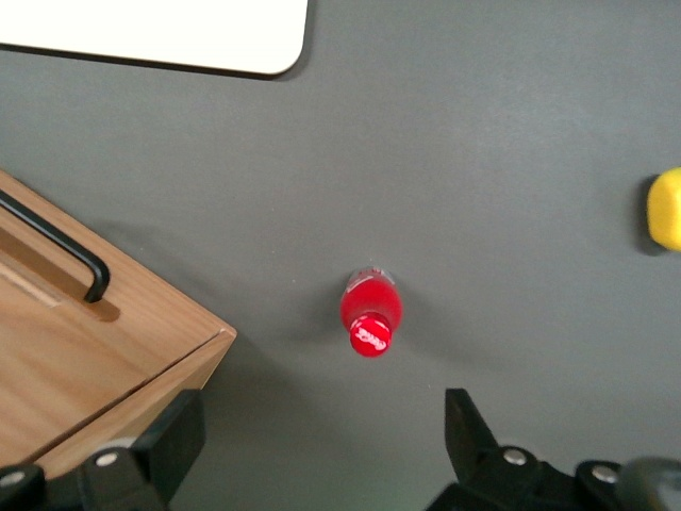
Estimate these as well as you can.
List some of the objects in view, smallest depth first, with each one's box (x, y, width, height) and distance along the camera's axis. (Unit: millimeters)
1. wooden drawer box: [0, 171, 236, 306], 249 mm
2. red bottle: [340, 267, 62, 90], 301 mm
3. white board: [0, 0, 308, 75], 423 mm

